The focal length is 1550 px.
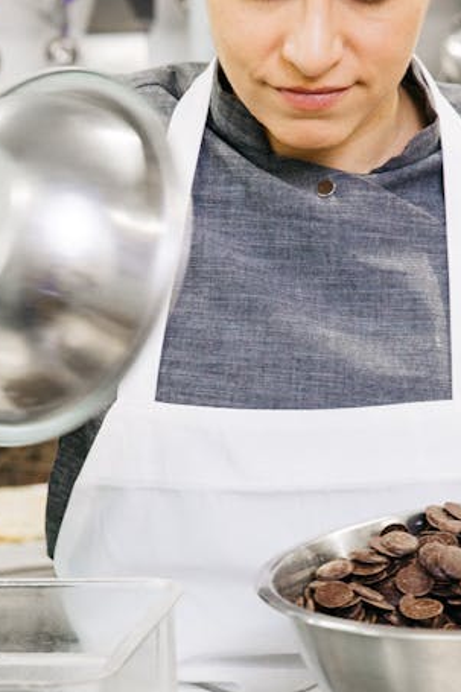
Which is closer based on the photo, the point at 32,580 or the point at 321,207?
the point at 32,580

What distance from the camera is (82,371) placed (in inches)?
33.5

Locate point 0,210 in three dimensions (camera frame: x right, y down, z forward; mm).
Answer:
(-120, -70, 825)

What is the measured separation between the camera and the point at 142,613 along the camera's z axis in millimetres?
1035

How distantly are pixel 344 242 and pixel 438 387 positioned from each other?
0.15 metres

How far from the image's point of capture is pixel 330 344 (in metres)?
1.35

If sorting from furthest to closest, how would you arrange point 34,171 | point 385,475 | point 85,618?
point 385,475 → point 85,618 → point 34,171

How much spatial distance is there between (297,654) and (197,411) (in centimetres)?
23

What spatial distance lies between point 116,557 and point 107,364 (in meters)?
0.52

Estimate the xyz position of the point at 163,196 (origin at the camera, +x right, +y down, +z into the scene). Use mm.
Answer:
(-36, -81, 858)

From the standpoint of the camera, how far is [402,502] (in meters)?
1.33

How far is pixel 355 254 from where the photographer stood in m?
1.38

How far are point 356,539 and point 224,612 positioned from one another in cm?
23

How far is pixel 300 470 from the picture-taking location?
1314mm

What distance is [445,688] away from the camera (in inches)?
34.2

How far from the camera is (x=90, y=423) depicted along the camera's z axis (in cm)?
139

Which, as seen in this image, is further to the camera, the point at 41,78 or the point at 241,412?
the point at 241,412

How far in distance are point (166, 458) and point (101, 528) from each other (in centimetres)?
9

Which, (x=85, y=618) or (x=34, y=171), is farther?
(x=85, y=618)

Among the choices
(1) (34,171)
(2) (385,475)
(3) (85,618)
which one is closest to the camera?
(1) (34,171)

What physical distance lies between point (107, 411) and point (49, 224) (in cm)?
55

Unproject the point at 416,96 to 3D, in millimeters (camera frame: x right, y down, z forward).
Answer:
(177, -236, 1500)

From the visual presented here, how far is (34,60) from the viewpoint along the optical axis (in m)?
2.85
